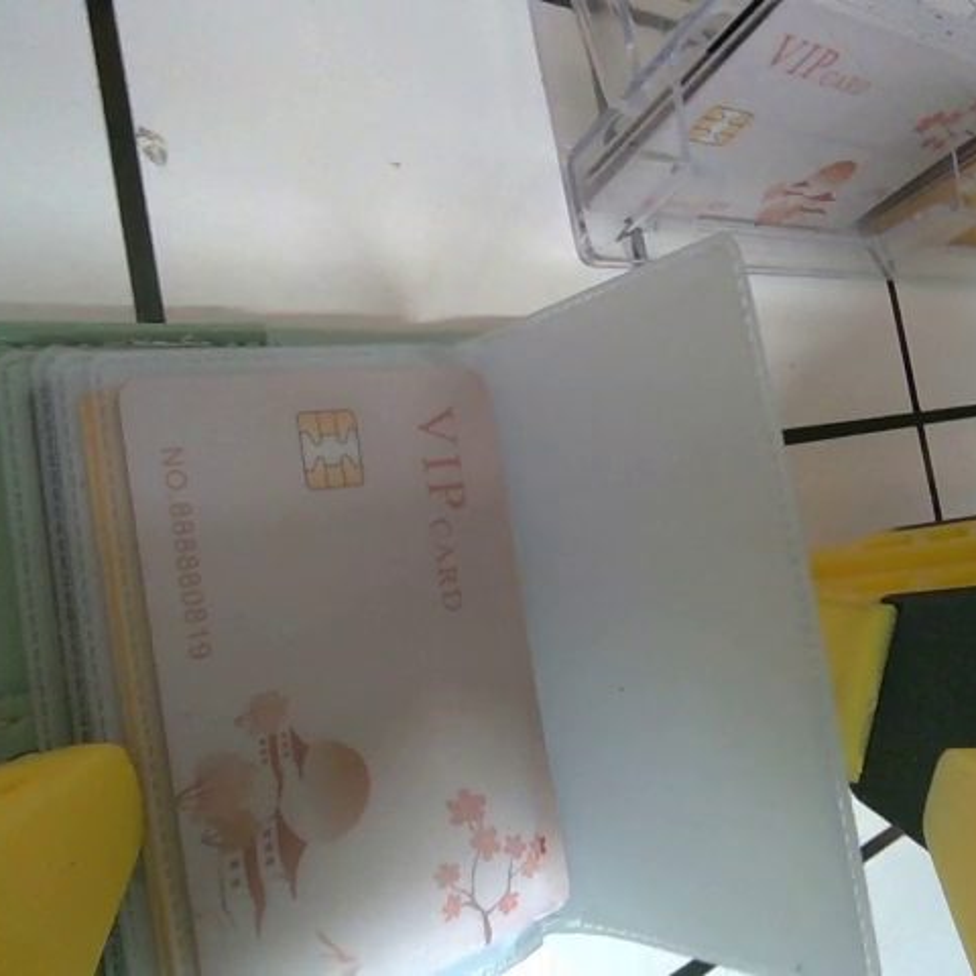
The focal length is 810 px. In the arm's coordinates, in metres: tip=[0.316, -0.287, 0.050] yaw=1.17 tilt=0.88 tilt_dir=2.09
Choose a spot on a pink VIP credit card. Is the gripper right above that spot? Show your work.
Pink VIP credit card: at (344, 672)
Where the gripper would land: (429, 762)
Gap right in the image ≈ -0.014 m
Gap up in the image ≈ 0.013 m
Image right, in the arm's axes = (cos(yaw), sin(yaw)) = (cos(1.17), sin(1.17)) = (0.390, 0.921)
Image up, in the arm's axes = (-sin(yaw), cos(yaw)) = (-0.921, 0.390)
Move = gap right × image right + gap up × image up = -0.014 × (0.390, 0.921) + 0.013 × (-0.921, 0.390) = (-0.017, -0.008) m
New position = tip + move = (0.316, -0.287) + (-0.017, -0.008) = (0.299, -0.295) m
Distance to move = √((-0.017)² + (-0.008)²) = 0.019 m
Lined up (within 0.02 m)? 0.019 < 0.02, so yes
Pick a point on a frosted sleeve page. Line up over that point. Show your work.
Frosted sleeve page: at (669, 611)
Where the gripper would land: (429, 762)
Gap right in the image ≈ 0.019 m
Gap up in the image ≈ 0.020 m
Image right, in the arm's axes = (cos(yaw), sin(yaw)) = (cos(1.17), sin(1.17)) = (0.390, 0.921)
Image up, in the arm's axes = (-sin(yaw), cos(yaw)) = (-0.921, 0.390)
Move = gap right × image right + gap up × image up = 0.019 × (0.390, 0.921) + 0.020 × (-0.921, 0.390) = (-0.011, 0.025) m
New position = tip + move = (0.316, -0.287) + (-0.011, 0.025) = (0.305, -0.262) m
Distance to move = √((-0.011)² + 0.025²) = 0.027 m
Already lined up (within 0.02 m)? 0.027 ≥ 0.02, so no
